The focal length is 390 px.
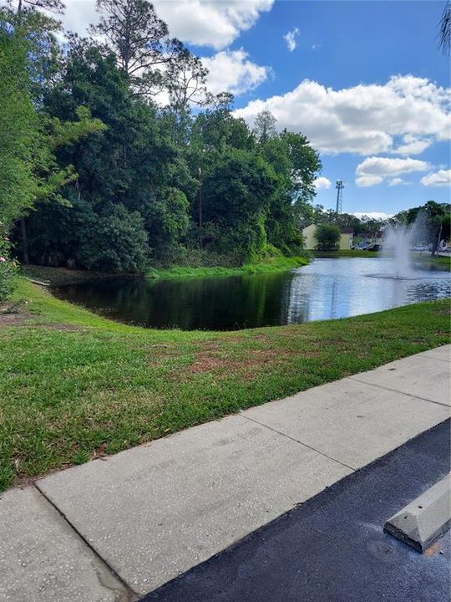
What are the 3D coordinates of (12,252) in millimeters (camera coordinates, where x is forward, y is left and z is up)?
(23094, 12596, 2835)

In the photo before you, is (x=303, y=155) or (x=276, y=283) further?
(x=303, y=155)

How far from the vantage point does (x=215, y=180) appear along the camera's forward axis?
109ft

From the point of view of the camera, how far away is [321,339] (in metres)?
6.13

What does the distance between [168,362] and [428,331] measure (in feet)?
15.7

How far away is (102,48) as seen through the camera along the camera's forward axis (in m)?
27.2

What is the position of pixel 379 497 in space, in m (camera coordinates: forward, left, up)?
(2.32, -0.92, -1.16)

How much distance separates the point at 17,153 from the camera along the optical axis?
13.4m

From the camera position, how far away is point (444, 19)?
15.2ft

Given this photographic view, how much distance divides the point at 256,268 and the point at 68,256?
1498cm

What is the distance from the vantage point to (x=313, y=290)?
2020 cm

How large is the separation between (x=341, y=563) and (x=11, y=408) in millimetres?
2586

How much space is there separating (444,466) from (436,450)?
239 millimetres

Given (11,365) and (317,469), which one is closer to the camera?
(317,469)

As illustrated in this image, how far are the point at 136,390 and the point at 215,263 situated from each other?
2778 cm

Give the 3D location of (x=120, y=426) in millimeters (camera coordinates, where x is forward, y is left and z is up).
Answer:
(2920, 782, -938)

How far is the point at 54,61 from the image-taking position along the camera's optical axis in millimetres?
22000

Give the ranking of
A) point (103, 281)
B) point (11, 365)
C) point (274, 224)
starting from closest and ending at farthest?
point (11, 365)
point (103, 281)
point (274, 224)

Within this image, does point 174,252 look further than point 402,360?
Yes

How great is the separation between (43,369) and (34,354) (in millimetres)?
738

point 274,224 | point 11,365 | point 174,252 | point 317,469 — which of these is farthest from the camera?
point 274,224

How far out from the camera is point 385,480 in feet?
8.18

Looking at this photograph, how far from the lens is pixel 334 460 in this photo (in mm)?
2656
